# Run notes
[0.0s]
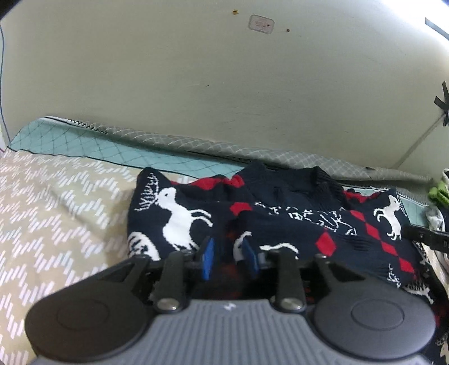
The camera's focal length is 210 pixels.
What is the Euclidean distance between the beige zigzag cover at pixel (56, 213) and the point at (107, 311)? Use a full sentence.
The vector from the beige zigzag cover at pixel (56, 213) to the point at (107, 311) has a length of 7.1 in.
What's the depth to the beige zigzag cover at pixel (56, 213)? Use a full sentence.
The z-distance from the camera to the beige zigzag cover at pixel (56, 213) is 6.4 in.
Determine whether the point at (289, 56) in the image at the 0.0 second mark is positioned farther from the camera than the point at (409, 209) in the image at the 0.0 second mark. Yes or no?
No
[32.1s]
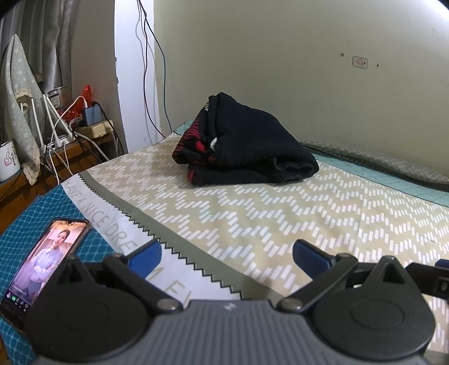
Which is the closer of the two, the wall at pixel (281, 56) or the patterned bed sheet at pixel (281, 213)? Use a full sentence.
The wall at pixel (281, 56) and the patterned bed sheet at pixel (281, 213) differ in depth, and the closer of them is the patterned bed sheet.
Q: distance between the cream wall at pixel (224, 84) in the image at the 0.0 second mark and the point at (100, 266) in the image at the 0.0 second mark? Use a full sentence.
The distance of the cream wall at pixel (224, 84) in the image at the 0.0 second mark from the point at (100, 266) in the image at the 0.0 second mark is about 11.0 in.
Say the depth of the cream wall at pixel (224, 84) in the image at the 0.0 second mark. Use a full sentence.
From where the picture was taken, the cream wall at pixel (224, 84) in the image at the 0.0 second mark is about 11.1 in away.
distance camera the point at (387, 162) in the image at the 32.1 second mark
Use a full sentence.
The camera is separated from the point at (387, 162) in the image at the 32.1 second mark by 13.8 in.
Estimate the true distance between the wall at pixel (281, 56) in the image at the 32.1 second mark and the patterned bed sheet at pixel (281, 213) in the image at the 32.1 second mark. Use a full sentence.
Taking depth into account, the wall at pixel (281, 56) in the image at the 32.1 second mark and the patterned bed sheet at pixel (281, 213) in the image at the 32.1 second mark are 14.9 in apart.
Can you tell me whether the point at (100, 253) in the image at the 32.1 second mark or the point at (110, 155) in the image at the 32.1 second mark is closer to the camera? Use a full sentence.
Out of the point at (100, 253) in the image at the 32.1 second mark and the point at (110, 155) in the image at the 32.1 second mark, closest to the camera is the point at (100, 253) in the image at the 32.1 second mark.
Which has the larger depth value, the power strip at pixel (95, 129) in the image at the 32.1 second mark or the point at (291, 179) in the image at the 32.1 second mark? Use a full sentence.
When the power strip at pixel (95, 129) in the image at the 32.1 second mark and the point at (291, 179) in the image at the 32.1 second mark are compared by camera distance, the farther is the power strip at pixel (95, 129) in the image at the 32.1 second mark.
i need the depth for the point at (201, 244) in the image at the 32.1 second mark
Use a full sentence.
The photo places the point at (201, 244) in the image at the 32.1 second mark at a depth of 7.9 in.
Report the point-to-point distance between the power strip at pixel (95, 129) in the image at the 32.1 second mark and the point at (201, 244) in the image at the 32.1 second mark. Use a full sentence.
In the real scene, the power strip at pixel (95, 129) in the image at the 32.1 second mark and the point at (201, 244) in the image at the 32.1 second mark are separated by 18.9 in, point to point.
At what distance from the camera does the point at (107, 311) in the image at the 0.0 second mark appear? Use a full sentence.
The depth at the point at (107, 311) in the image at the 0.0 second mark is 2.0 in.
